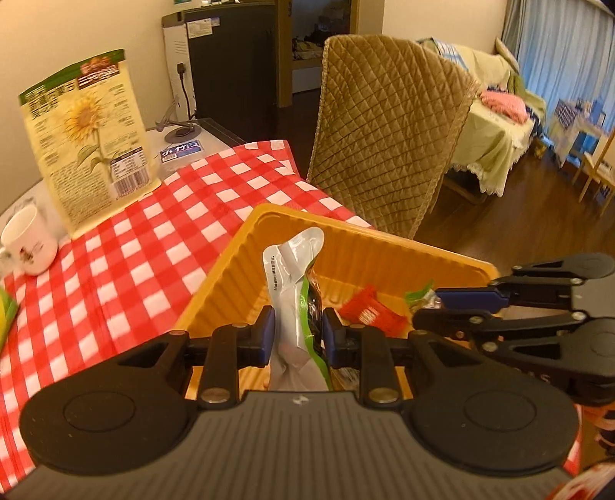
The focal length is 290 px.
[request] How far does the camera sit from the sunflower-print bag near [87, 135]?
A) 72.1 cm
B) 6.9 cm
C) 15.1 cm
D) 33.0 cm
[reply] D
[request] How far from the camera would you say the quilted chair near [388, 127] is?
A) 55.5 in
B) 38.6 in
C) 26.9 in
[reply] C
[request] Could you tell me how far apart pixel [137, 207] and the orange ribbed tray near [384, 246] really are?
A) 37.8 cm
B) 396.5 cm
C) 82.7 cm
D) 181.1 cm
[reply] A
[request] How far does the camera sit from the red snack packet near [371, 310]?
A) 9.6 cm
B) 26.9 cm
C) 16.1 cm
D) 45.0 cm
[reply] B
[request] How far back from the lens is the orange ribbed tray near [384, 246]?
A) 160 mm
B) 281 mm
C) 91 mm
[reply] B
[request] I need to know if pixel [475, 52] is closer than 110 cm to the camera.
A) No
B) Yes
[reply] A
